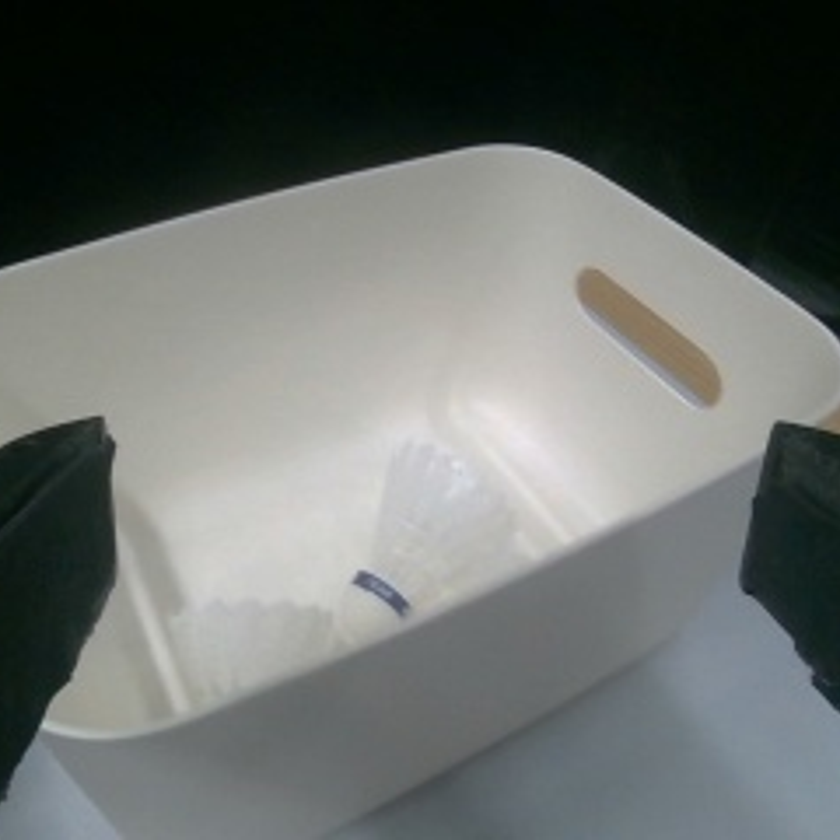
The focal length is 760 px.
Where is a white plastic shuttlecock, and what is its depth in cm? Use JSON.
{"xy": [243, 638], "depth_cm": 31.9}
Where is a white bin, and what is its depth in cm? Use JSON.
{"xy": [323, 323], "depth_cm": 34.6}
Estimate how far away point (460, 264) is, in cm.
36.0
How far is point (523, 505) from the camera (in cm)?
37.1
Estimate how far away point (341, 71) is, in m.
1.26
